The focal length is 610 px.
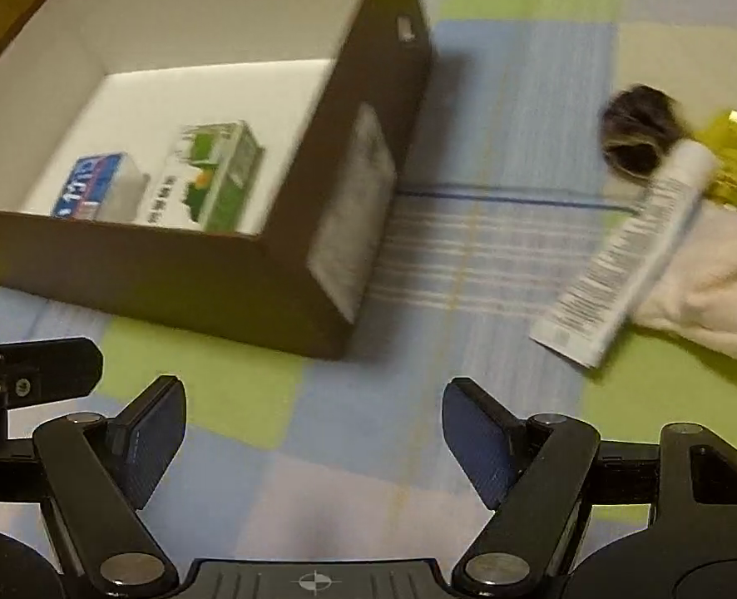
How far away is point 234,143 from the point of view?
1.315 feet

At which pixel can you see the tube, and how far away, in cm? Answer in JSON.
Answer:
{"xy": [624, 256], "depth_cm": 29.8}

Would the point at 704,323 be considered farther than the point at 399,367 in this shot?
No

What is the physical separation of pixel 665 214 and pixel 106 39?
0.483 metres

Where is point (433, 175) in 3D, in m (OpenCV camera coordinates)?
(0.041, -0.076, 0.383)

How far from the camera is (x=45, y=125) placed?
1.614ft

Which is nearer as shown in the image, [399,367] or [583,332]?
[583,332]

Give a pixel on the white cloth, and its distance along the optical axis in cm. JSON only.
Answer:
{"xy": [715, 298], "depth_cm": 24.1}

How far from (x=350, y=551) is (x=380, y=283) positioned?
0.150 m

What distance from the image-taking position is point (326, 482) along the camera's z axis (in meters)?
0.299

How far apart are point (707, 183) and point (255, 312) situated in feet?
0.819

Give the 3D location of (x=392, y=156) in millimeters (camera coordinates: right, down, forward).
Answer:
(15, -85, 365)

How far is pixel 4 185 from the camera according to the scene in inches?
18.18

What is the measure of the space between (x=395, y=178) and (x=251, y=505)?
21.0cm

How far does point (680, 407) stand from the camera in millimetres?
271

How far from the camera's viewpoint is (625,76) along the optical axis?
0.381 m

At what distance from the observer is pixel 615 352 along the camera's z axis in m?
0.295

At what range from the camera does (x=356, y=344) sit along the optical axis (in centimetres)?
33.8

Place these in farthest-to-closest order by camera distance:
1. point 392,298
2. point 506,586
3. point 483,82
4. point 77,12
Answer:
point 77,12
point 483,82
point 392,298
point 506,586
